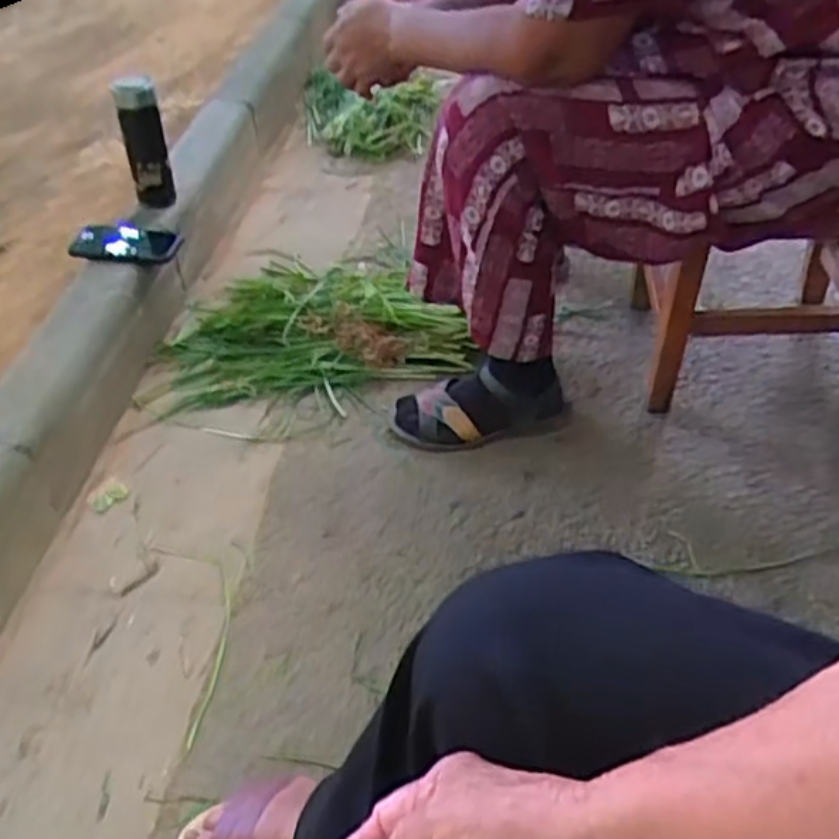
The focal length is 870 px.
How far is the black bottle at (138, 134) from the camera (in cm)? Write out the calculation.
Endpoints: (129, 77), (162, 208)
Actual span ~ 21.4 cm
Span in pixels = sqrt((162 - 129)**2 + (208 - 77)**2) = 135 px
Depth = focal length * actual span / span in pixels = 870 * 21.4 / 135 = 137.9 cm
